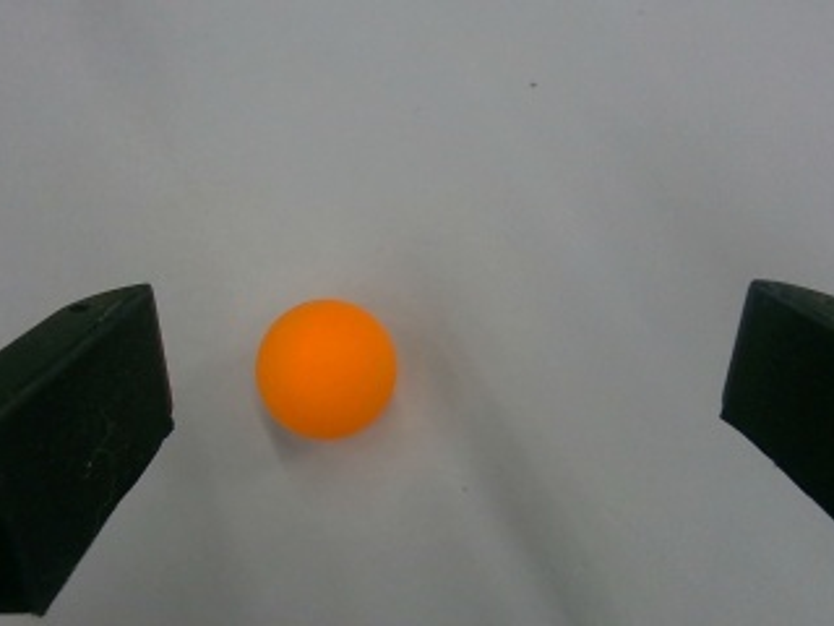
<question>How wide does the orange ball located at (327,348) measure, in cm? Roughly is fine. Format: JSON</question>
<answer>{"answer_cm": 4}</answer>
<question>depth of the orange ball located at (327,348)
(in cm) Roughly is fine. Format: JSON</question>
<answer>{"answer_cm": 15}</answer>
